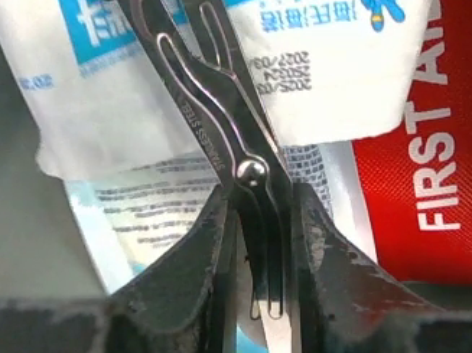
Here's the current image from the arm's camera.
Question: Estimate how much forward motion is left before the fingertips draw level with the red pouch. Tell me briefly.
Answer: About 0.4 inches, forward only.

Question: How far should you strafe to line up with the red pouch? Tell me briefly.
Answer: Probably 2.2 inches to the right.

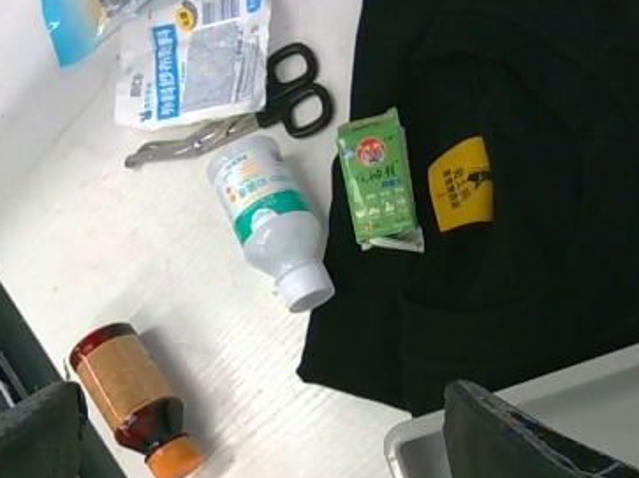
Question: Estimate how much forward motion is left before the fingertips draw level with the amber bottle. Tell me briefly.
Answer: About 5.1 inches, forward only.

Question: How far should you strafe to line up with the black cloth at (636,64)? Tell me briefly.
Answer: Probably 7.0 inches to the right.

